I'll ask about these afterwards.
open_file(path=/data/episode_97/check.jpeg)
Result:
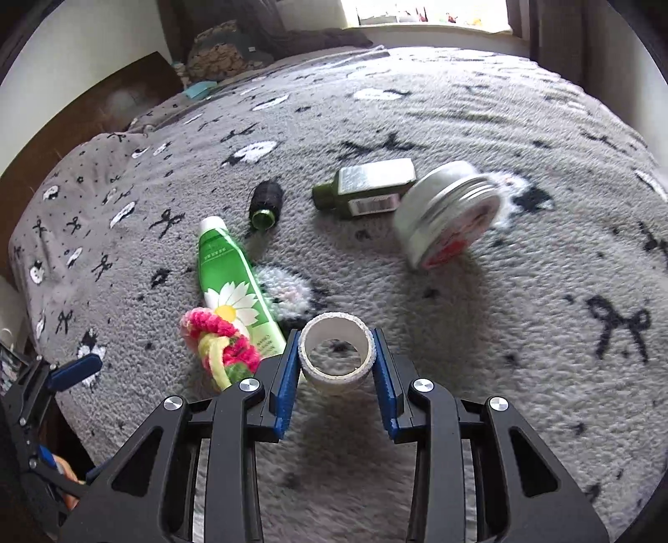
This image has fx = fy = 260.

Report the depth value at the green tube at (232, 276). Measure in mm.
182 mm.
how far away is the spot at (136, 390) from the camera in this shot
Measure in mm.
Around 149 mm.
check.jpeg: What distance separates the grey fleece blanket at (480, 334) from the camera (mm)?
It's roughly 122 mm from the lens.
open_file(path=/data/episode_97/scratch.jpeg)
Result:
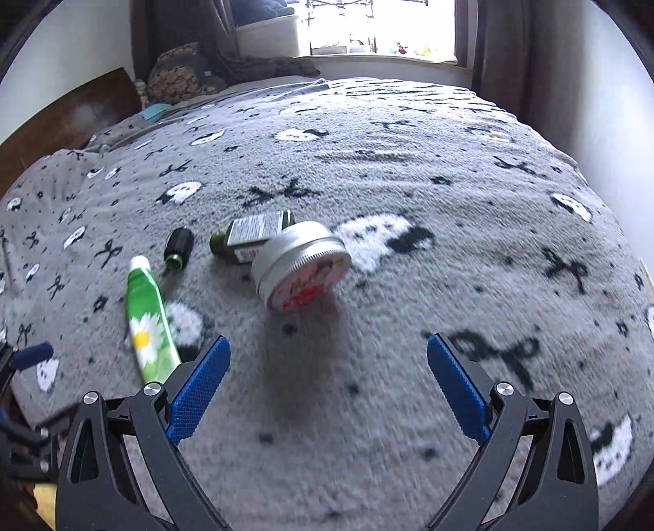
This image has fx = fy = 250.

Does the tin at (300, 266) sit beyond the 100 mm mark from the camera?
Yes.
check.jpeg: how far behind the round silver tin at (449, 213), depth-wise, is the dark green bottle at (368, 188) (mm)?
About 68 mm further away.
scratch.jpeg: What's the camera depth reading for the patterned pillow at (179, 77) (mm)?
1007 mm or so.
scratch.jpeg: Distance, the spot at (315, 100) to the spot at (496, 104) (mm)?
Estimated: 1181 mm.
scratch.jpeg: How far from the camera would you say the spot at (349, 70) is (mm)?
I'd say 1124 mm.
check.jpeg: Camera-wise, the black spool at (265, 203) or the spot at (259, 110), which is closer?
Should be the black spool at (265, 203).
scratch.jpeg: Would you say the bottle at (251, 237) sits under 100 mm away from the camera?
No.
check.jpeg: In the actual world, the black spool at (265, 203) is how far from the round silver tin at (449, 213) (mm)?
approx 142 mm
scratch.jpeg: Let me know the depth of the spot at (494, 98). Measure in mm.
It's 945 mm away.
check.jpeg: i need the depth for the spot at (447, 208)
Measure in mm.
It's 107 mm away.
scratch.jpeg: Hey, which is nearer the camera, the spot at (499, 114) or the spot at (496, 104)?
The spot at (499, 114) is in front.
